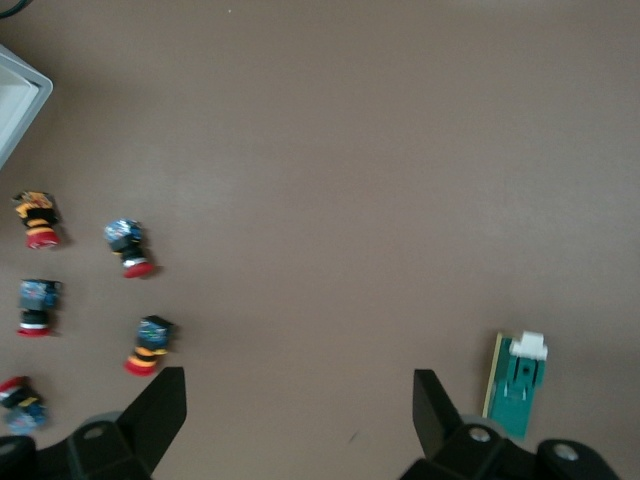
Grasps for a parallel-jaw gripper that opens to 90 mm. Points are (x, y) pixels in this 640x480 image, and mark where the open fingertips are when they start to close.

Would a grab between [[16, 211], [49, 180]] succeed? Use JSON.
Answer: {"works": true}

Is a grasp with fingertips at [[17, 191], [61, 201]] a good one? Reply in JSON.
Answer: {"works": true}

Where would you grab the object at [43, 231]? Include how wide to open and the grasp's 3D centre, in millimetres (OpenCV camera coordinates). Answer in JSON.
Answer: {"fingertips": [[35, 190], [59, 248]], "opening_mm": 90, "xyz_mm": [-392, -35, 547]}

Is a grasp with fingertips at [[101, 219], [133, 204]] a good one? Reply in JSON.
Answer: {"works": false, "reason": "misses"}

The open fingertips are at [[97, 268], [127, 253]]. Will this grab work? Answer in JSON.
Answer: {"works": false, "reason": "finger_hits_object"}

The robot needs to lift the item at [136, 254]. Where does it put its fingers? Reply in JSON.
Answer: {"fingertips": [[117, 256], [148, 241]]}

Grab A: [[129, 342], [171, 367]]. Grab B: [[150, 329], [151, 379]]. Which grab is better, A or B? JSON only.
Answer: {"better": "A", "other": "finger_hits_object"}

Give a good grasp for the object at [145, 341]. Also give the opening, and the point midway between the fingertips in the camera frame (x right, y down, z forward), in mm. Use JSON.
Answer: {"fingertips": [[130, 336], [183, 355]], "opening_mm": 81, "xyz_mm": [-232, 141, 536]}

